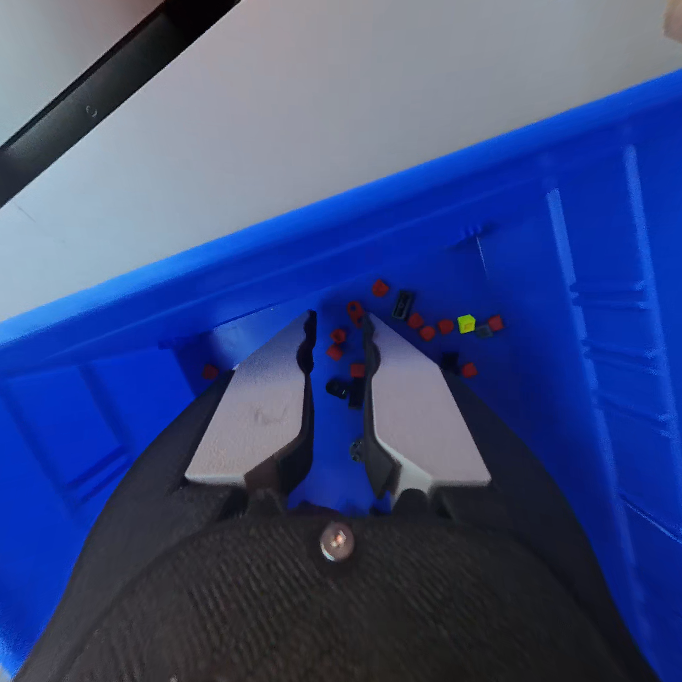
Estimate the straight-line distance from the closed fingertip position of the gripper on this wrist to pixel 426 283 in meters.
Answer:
0.052

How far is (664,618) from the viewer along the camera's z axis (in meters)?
0.127

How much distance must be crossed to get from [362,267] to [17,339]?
11.3 centimetres

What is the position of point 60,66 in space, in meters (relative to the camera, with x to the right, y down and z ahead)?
(-0.138, -0.135, 0.140)

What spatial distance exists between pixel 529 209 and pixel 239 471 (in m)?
0.142

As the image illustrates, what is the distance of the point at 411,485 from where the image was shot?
0.066 m

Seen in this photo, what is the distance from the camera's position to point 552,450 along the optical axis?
6.30 inches

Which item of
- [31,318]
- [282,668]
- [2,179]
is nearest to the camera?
[282,668]

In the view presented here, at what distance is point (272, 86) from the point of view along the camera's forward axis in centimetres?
14.5

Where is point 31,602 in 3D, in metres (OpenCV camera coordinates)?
(-0.087, 0.073, 0.080)

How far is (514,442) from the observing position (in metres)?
0.071

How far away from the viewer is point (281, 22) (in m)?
0.140

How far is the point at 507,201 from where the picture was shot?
0.324ft

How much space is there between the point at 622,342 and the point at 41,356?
0.188 m

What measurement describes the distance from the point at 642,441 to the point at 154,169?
0.250m

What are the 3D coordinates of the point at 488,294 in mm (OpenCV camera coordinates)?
(84, -26, 162)

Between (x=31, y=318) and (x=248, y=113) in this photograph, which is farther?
(x=248, y=113)

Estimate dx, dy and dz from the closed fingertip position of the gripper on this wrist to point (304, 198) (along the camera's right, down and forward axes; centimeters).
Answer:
(-1.9, -6.2, 0.2)

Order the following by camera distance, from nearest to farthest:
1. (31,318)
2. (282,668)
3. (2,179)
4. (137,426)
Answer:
1. (282,668)
2. (31,318)
3. (137,426)
4. (2,179)

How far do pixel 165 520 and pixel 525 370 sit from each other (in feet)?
0.563

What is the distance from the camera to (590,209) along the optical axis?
0.097 metres

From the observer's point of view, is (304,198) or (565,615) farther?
(304,198)

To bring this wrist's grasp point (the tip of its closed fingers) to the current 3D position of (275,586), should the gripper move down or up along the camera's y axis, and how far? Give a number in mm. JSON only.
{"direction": "down", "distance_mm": 53}

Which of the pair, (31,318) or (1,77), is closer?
(31,318)

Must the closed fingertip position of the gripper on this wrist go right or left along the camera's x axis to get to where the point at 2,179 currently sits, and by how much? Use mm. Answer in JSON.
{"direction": "left", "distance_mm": 176}

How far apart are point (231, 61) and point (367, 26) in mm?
69

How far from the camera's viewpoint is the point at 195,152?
149 mm
